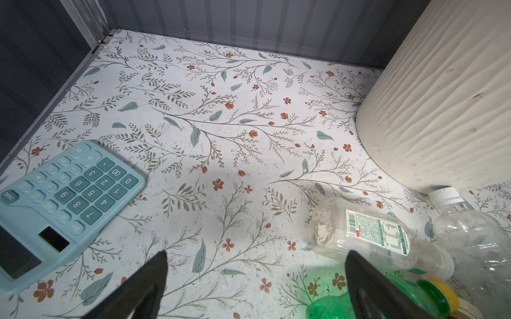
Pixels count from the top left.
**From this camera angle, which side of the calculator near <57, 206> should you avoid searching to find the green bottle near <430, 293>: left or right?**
left

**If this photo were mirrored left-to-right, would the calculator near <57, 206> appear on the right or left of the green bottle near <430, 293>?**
right

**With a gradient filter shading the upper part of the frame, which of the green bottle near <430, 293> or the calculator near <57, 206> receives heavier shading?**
the calculator

